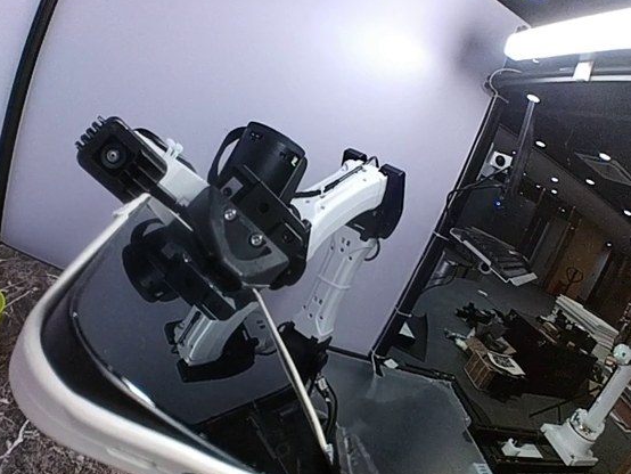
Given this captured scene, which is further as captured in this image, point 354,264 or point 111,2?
point 111,2

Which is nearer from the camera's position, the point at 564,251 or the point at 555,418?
the point at 555,418

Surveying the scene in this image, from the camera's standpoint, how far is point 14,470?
30.0 centimetres

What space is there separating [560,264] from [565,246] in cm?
26.6

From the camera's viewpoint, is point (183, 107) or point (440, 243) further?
point (440, 243)

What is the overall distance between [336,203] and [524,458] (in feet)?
2.508

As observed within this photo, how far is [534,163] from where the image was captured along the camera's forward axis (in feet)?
16.044

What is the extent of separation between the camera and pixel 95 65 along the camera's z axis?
685 millimetres

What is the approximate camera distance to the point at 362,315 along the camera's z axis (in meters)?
0.917

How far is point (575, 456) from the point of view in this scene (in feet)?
2.404

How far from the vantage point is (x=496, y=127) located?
0.793m

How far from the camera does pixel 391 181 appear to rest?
0.524 m

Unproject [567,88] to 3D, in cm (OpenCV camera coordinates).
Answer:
(42.4, -24.8, 52.9)

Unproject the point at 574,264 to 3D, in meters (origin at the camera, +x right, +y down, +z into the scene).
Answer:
(3.687, 0.373, 4.717)

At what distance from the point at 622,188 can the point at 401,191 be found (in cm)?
553.3

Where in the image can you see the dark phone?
(164, 346)

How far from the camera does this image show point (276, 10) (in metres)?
0.696

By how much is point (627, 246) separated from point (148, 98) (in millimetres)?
5985
